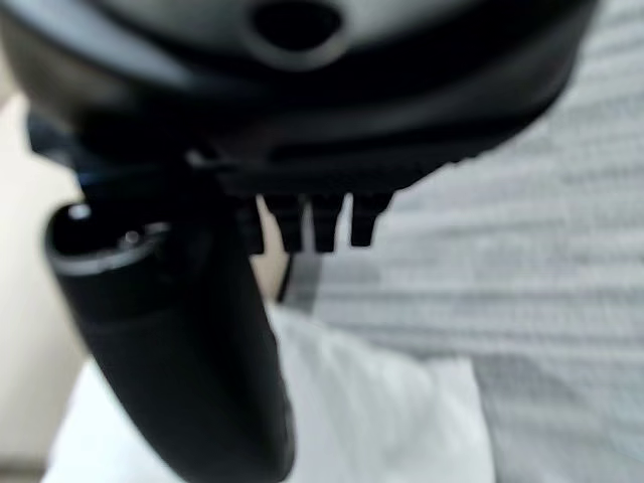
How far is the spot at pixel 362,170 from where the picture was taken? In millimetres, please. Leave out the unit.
64
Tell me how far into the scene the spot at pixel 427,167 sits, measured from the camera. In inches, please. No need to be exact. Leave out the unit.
3
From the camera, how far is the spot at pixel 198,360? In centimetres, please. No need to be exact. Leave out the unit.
6
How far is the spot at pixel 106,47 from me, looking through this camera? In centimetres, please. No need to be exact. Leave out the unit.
4
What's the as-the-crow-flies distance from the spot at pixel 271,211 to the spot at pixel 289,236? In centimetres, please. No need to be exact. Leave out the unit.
2
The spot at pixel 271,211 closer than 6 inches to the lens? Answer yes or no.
Yes.
